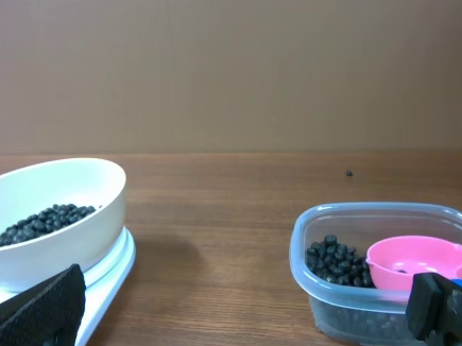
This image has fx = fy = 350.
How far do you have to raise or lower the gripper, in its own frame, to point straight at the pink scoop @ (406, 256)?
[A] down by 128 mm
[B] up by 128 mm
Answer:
[A] down by 128 mm
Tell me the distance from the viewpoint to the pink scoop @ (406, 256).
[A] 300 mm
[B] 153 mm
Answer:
[A] 300 mm
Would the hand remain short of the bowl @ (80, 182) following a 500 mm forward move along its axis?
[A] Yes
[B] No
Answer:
[B] No
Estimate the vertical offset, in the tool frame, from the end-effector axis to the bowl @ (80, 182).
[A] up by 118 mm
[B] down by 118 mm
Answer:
[B] down by 118 mm
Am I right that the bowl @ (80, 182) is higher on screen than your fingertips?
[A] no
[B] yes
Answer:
[B] yes
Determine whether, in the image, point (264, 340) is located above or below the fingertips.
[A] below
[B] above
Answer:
[A] below
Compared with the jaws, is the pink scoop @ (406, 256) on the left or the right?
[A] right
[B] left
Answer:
[A] right
